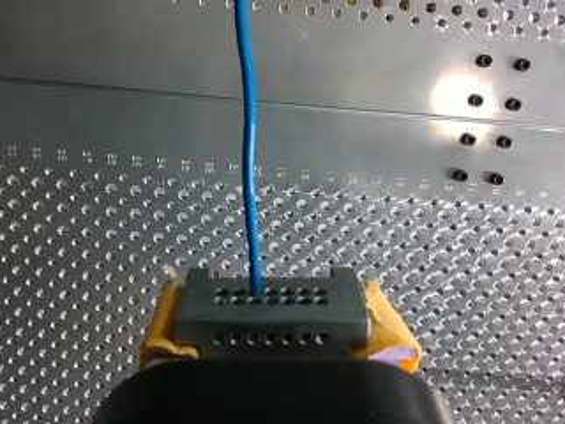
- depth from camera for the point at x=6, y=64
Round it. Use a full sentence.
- The range from the camera to the point at x=6, y=64 is 41 centimeters.
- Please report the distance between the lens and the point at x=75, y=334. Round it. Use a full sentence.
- The point at x=75, y=334 lies at roughly 47 centimeters from the camera.
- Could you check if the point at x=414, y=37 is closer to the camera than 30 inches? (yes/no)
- yes
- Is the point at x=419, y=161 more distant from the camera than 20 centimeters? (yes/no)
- yes
